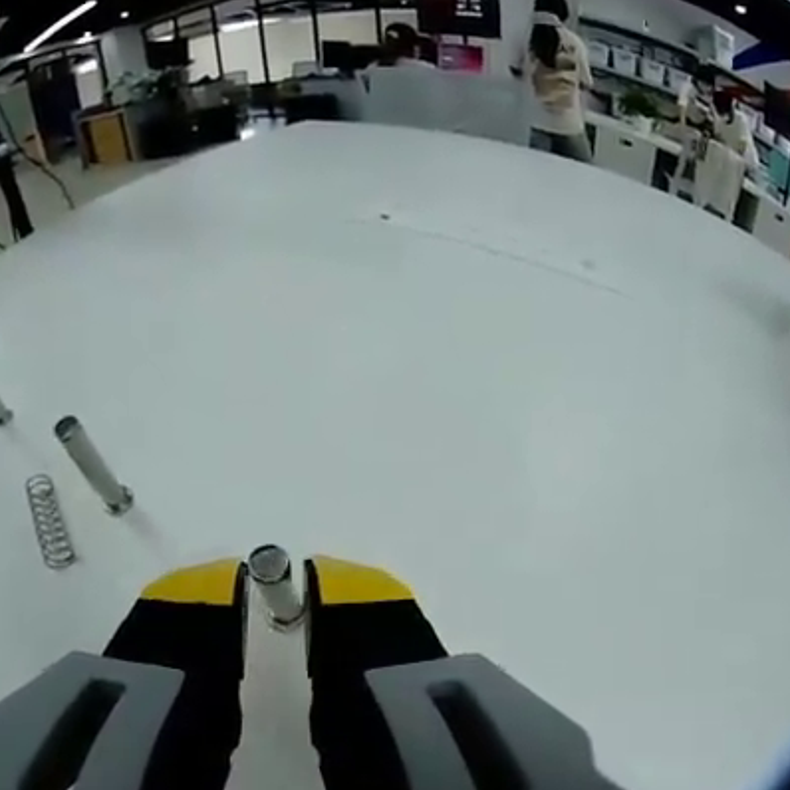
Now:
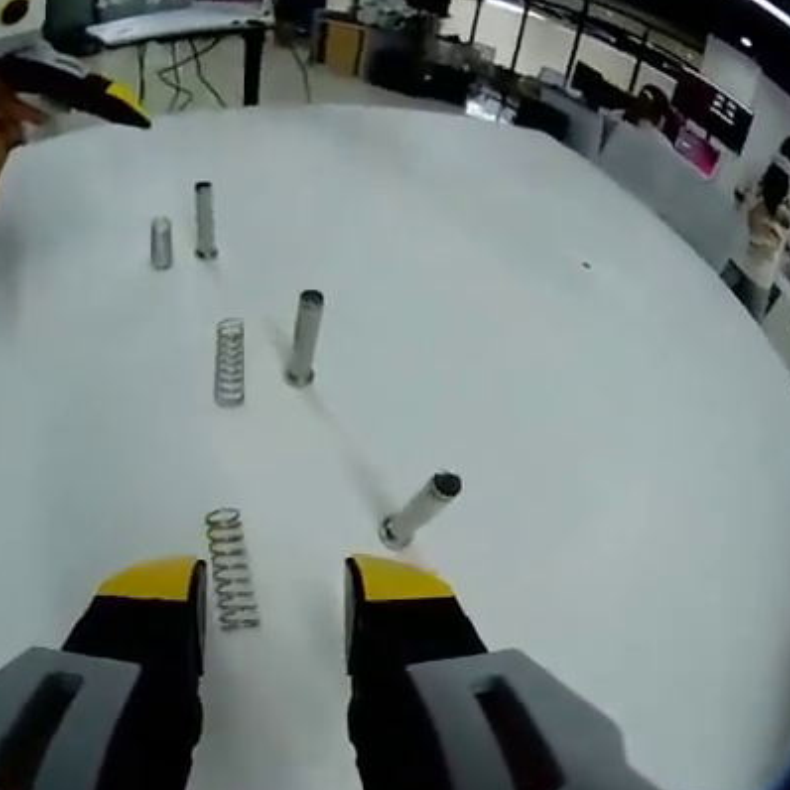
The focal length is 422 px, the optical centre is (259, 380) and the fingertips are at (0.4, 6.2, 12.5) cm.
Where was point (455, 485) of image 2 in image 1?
[277, 562]
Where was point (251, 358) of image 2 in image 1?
[70, 505]
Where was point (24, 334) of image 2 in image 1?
out of view
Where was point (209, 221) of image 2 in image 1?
out of view
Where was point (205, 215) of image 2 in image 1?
out of view
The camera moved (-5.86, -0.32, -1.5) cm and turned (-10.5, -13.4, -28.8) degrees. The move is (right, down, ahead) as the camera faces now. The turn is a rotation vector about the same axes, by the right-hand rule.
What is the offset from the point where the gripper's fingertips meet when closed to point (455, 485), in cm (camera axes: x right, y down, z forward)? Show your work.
Same point in image 1: (277, 562)
Lens distortion: too large to triangulate
Depth by eye ≈ 13.2 cm
Right of the camera ≈ 6.8 cm
Down from the camera ≈ 3.7 cm
From the fingertips = (right, down, depth) - fingertips = (6.8, 3.7, 13.2) - (0.4, 6.2, 12.5) = (6.4, -2.5, 0.7) cm
If I closed now, would that point be between the fingertips? no
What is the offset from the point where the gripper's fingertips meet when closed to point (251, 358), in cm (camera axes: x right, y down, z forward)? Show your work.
Same point in image 1: (70, 505)
Lens distortion: too large to triangulate
Depth by eye ≈ 23.8 cm
Right of the camera = (x - centre x) · depth / focal length = (251 - 259) · 23.8 / 422 = -0.5 cm
Down from the camera = (y - centre y) · depth / focal length = (358 - 380) · 23.8 / 422 = -1.2 cm
From the fingertips = (right, down, depth) - fingertips = (-0.5, -1.2, 23.8) - (0.4, 6.2, 12.5) = (-0.9, -7.4, 11.3) cm
If I closed now, would that point be between the fingertips? no
